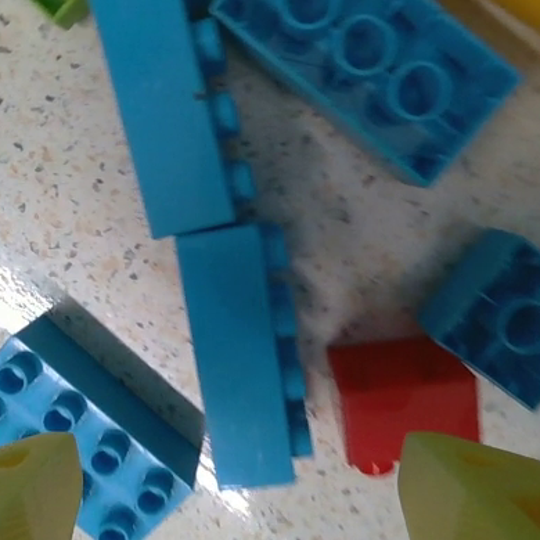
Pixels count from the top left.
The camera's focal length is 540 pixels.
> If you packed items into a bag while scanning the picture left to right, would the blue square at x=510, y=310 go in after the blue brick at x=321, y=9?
yes
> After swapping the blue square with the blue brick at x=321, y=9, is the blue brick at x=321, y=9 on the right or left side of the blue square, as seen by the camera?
right
